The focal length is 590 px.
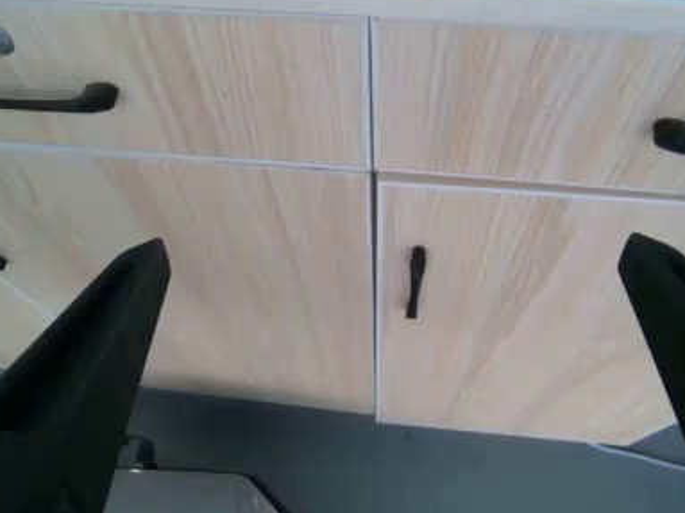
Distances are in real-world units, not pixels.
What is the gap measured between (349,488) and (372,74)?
910 mm

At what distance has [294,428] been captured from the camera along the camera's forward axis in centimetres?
111.2

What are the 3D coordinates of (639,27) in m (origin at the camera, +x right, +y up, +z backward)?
(0.138, 0.106, -0.269)

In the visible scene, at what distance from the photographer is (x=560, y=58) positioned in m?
0.29

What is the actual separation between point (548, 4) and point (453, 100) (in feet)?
0.23

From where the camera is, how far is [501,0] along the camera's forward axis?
0.27 m

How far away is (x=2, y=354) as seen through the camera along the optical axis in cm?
96.2

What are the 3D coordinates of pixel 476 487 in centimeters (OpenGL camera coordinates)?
(24.8, -42.8, -105.4)

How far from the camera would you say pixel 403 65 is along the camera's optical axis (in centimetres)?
30.2

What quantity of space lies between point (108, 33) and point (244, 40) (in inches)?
2.86

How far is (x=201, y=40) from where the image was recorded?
305mm

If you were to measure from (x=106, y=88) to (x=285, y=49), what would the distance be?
11.3 cm

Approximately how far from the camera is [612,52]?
0.28 meters

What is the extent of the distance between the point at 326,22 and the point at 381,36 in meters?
0.03

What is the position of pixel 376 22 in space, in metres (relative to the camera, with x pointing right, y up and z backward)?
(0.016, 0.112, -0.282)

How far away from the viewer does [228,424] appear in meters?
1.12

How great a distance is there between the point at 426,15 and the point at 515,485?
99.0 cm

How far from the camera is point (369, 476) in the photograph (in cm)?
106.4
